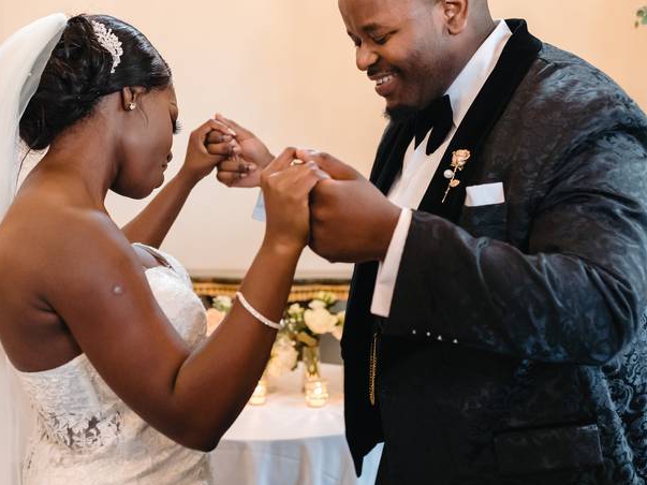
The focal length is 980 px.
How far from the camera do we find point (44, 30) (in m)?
1.95

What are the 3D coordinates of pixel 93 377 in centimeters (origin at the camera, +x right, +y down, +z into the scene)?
(-45, 26, 191)

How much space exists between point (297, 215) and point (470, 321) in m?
0.32

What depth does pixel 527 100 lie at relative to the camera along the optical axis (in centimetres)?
168

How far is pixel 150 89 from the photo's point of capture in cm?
199

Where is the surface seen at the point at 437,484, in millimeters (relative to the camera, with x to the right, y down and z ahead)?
(196, 417, 1703)

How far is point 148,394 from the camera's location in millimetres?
1751

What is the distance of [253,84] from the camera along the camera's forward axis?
5.25 meters

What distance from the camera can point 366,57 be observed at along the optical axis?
187 cm

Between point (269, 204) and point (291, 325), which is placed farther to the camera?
point (291, 325)

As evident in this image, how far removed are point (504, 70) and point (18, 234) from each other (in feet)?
3.04

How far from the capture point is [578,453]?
1607 millimetres

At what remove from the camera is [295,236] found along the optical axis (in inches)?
62.8

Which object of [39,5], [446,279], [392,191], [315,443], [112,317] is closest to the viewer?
[446,279]

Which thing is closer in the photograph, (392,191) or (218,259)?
(392,191)

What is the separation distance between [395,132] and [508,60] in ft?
1.37

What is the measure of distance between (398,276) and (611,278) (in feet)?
1.02

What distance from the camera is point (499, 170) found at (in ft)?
5.39

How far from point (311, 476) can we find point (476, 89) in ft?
5.58

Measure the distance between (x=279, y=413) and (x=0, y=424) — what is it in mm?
1442

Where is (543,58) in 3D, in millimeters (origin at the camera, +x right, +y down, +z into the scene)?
(395, -331, 1768)

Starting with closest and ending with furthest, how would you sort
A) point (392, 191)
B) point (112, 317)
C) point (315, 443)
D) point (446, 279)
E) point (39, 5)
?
1. point (446, 279)
2. point (112, 317)
3. point (392, 191)
4. point (315, 443)
5. point (39, 5)

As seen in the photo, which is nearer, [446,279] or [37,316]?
[446,279]
